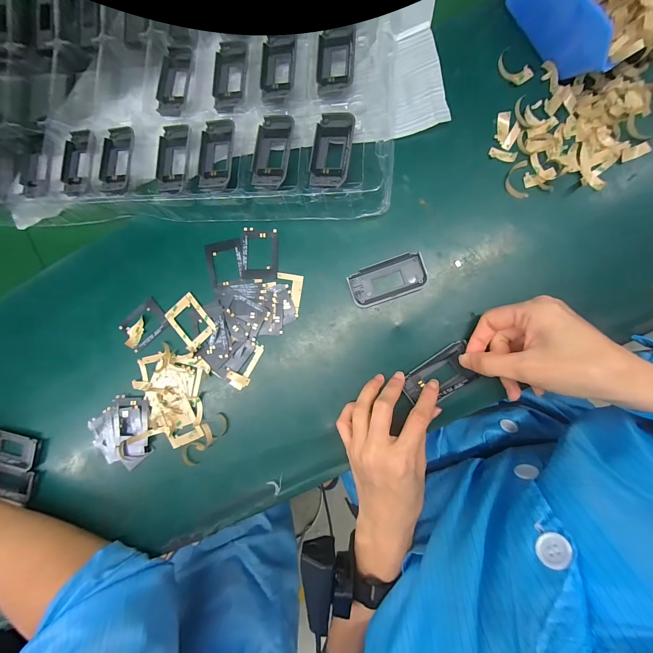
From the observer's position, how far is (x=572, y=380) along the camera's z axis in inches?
8.43

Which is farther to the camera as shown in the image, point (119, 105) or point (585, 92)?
point (119, 105)

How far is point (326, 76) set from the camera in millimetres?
301

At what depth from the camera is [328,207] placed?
0.287 m

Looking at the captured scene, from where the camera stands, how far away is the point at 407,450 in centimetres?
24.7

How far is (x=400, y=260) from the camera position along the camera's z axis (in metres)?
0.297

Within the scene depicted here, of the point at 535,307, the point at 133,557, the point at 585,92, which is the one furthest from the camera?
the point at 133,557

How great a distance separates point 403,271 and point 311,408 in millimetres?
169

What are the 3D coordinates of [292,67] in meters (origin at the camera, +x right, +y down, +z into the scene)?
(-0.036, -0.268, 0.308)

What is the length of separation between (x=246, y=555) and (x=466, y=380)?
465mm

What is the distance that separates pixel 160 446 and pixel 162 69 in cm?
42.3

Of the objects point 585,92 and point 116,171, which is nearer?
point 585,92

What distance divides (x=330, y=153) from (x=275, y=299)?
0.154 meters

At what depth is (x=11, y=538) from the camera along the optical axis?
320 mm

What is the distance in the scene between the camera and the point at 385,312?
0.301 meters

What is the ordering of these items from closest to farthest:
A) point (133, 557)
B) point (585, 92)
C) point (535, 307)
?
point (535, 307) < point (585, 92) < point (133, 557)

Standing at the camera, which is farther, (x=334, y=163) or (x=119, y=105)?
(x=119, y=105)

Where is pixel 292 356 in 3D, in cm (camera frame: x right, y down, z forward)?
(-3.6, 3.2, 31.3)

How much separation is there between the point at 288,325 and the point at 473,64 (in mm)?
315

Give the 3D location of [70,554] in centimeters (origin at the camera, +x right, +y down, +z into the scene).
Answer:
(-28.7, 25.6, 33.2)

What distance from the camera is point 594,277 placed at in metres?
0.278

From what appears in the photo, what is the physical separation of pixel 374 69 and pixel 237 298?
10.62 inches

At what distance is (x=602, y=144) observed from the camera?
0.273 metres
